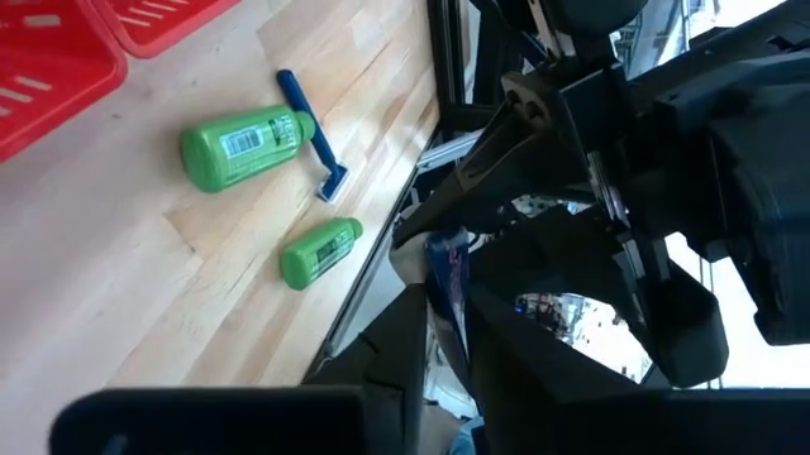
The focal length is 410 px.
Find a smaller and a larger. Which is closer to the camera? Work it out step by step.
Smaller: at (319, 250), depth: about 33.7 cm
Larger: at (247, 145), depth: about 23.8 cm
Compare the depths: 23.8 < 33.7
Closer to the camera: larger
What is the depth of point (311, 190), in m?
0.353
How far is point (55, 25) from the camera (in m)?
0.126
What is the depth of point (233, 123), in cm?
23.2
